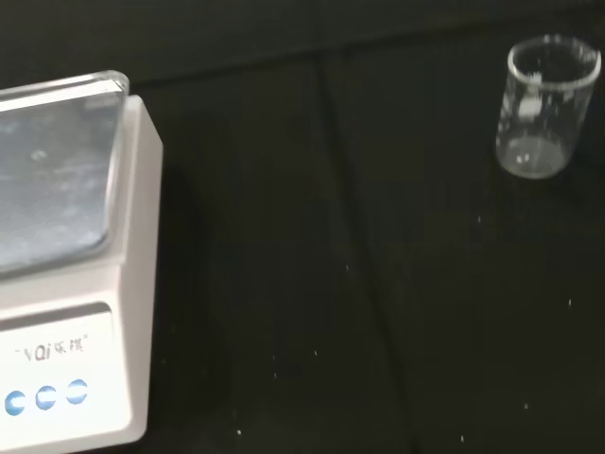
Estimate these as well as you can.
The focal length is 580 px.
Taking the spot at (581, 186) as the reference, the spot at (29, 35) is farther away by 8.2 inches.
The spot at (304, 30) is at a depth of 21.4 inches.
As for the spot at (252, 57) and the spot at (366, 221), the farther away is the spot at (252, 57).
